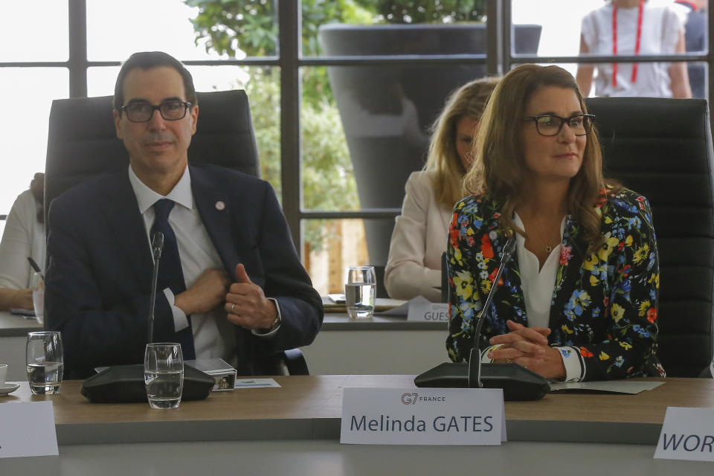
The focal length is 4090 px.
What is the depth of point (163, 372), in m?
6.100
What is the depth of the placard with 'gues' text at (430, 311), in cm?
722.2
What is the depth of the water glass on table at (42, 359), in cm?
624.0
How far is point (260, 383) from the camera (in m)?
6.321
